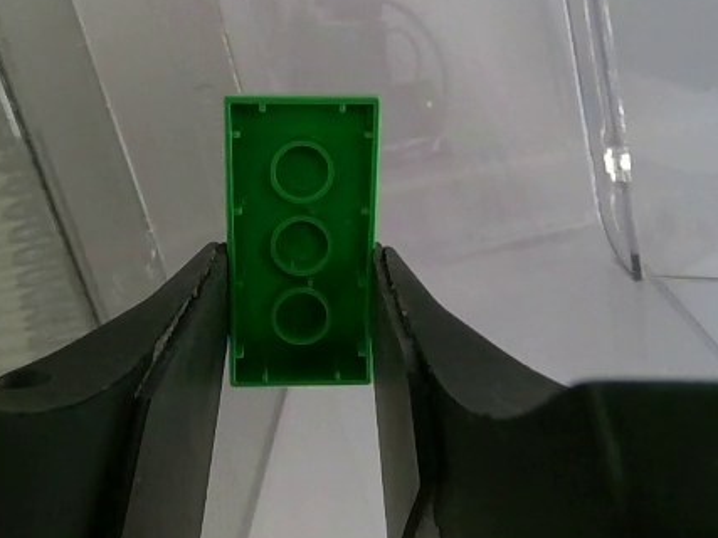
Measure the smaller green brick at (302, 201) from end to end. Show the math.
Real size ≈ 6.3 cm
Edges: (302, 96), (302, 384)
Apparent size = 384 - 96 = 288 px
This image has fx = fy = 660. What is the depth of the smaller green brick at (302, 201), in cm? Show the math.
Depth = focal length * real size / apparent size = 660 * 6.3 / 288 = 14.4 cm
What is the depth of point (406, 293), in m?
0.113
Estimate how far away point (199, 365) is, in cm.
10.8
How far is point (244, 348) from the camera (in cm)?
14.3
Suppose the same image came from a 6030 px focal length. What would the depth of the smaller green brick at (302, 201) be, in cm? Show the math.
Depth = focal length * real size / apparent size = 6030 * 6.3 / 288 = 131.9 cm
